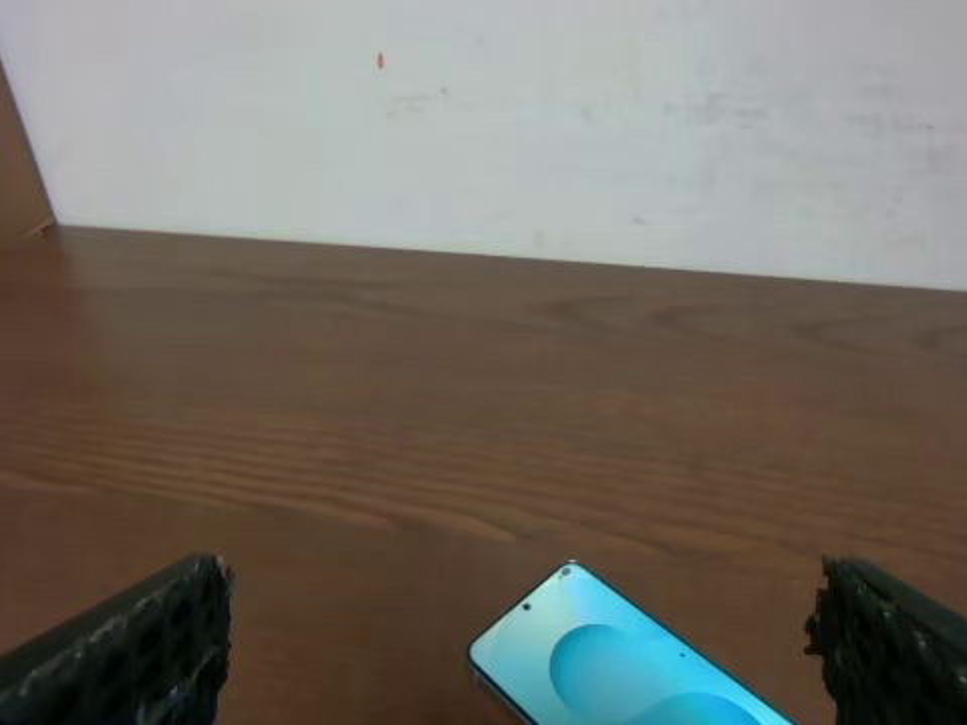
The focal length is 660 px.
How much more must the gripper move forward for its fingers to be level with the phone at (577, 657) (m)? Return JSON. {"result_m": 0.111}
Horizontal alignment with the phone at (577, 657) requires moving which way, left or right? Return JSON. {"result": "right"}
